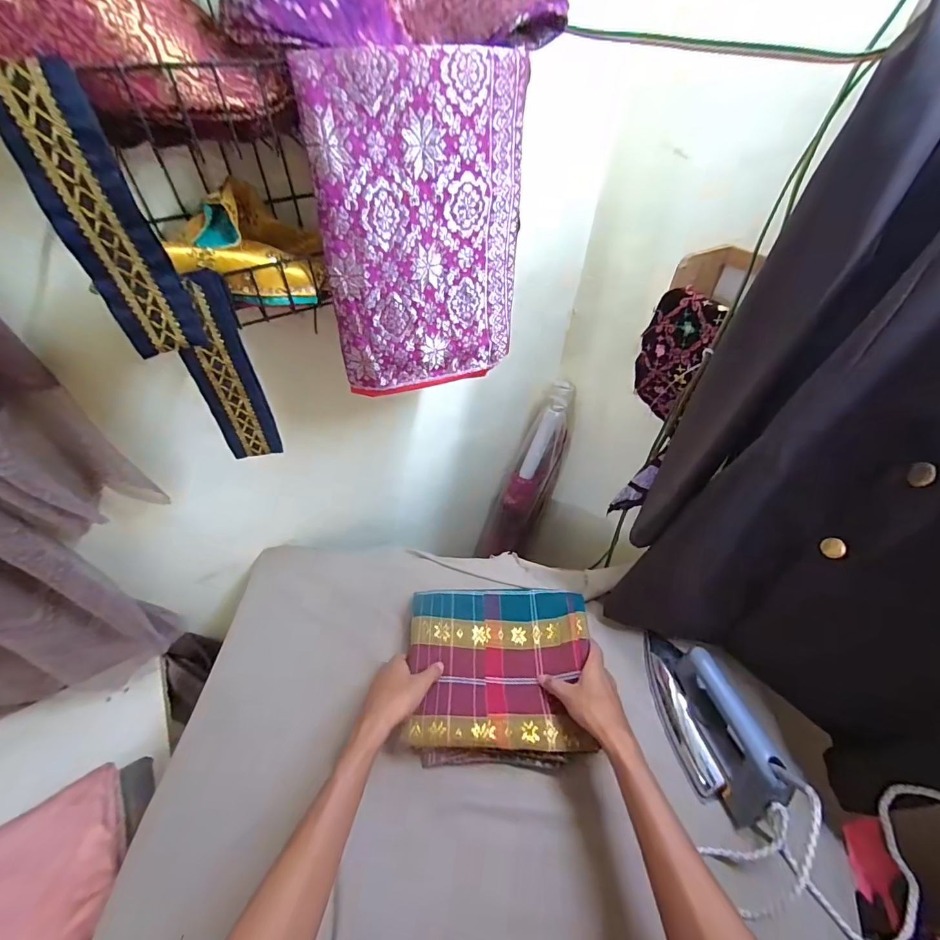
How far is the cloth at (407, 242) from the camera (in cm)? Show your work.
Edges: (403, 46), (403, 392)
Actual size ~ 35.4 cm
Size in pixels = 392 - 46 = 346 px
Focal length ~ 420 px
Distance = focal length * actual size / size in pixels = 420 * 35.4 / 346 = 43.0 cm
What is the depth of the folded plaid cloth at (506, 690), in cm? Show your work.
Edges: (400, 741), (594, 741)
Actual size ~ 26.9 cm
Size in pixels = 594 - 400 = 194 px
Distance = focal length * actual size / size in pixels = 420 * 26.9 / 194 = 58.2 cm
